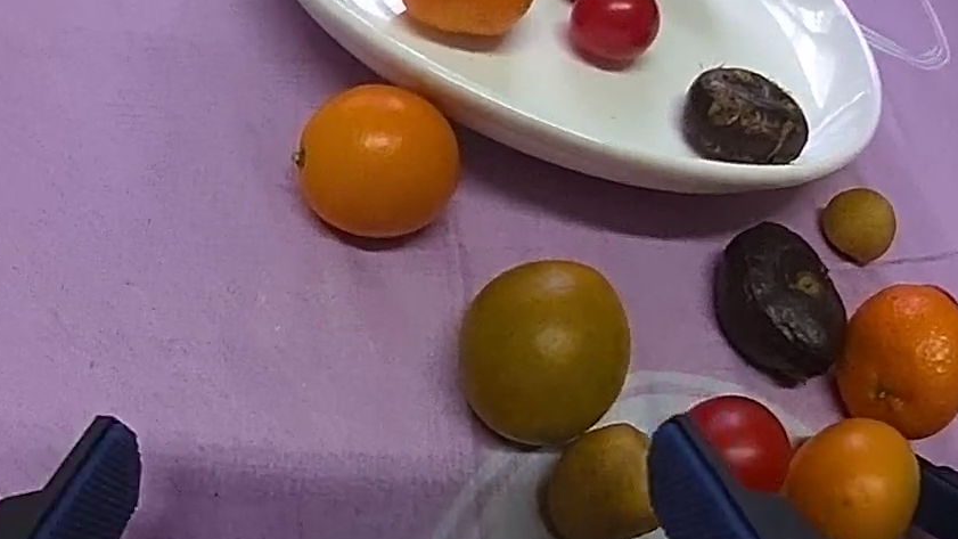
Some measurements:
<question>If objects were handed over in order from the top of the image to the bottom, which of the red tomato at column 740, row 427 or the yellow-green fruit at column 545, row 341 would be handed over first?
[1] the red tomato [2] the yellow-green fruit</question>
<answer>2</answer>
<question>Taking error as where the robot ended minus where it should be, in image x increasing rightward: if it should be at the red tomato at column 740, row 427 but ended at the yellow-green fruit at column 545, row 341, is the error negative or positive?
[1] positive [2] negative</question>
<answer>2</answer>
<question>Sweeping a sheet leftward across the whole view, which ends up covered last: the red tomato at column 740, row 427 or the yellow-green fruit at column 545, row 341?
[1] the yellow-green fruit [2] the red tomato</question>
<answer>1</answer>
